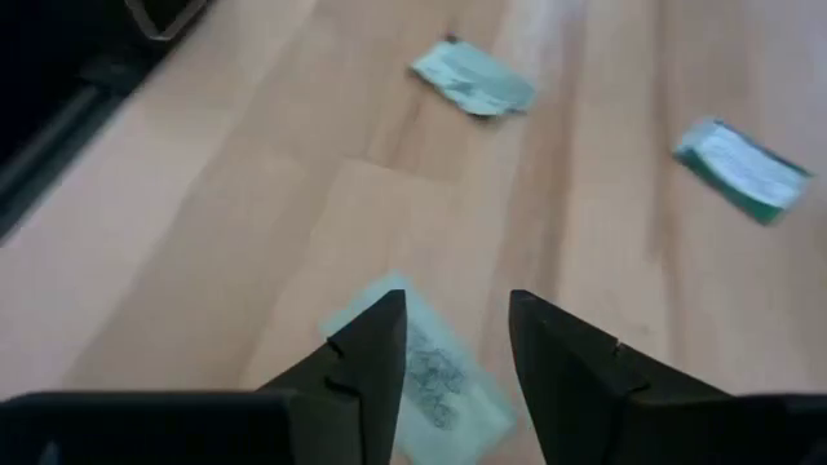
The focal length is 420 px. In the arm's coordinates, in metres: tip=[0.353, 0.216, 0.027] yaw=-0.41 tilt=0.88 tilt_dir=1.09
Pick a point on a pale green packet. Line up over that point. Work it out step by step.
Pale green packet: pixel (489, 91)
Where the gripper would land: (438, 340)
Error right in the picture ≈ 0.025 m
Error up in the picture ≈ 0.116 m
Picture right, in the arm's axes = (cos(yaw), sin(yaw)) = (cos(-0.41), sin(-0.41)) = (0.917, -0.399)
Picture up, in the arm's axes = (-sin(yaw), cos(yaw)) = (0.399, 0.917)
Move = error right × picture right + error up × picture up = 0.025 × (0.917, -0.399) + 0.116 × (0.399, 0.917) = (0.069, 0.096) m
Target = tip + move = (0.353, 0.216) + (0.069, 0.096) = (0.422, 0.312) m
Distance to move = √(0.069² + 0.096²) = 0.118 m
Lined up to begin with (within 0.02 m)? 0.118 ≥ 0.02, so no
